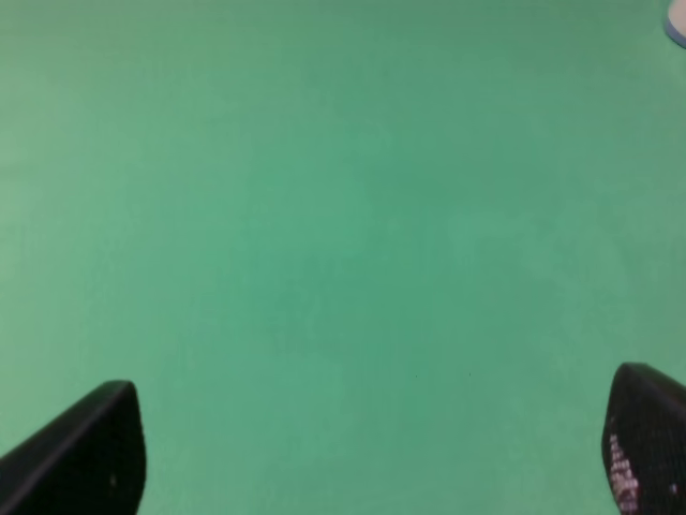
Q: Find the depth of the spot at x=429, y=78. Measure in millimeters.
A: 494 millimeters
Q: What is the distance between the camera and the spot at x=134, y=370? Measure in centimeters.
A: 36.5 centimeters
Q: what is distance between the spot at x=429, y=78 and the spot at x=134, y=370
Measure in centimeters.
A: 29.7 centimeters
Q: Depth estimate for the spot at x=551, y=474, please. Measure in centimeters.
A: 34.0 centimeters
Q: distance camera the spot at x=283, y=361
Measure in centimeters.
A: 37.0 centimeters
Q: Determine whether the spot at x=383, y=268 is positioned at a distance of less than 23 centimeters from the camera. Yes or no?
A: no
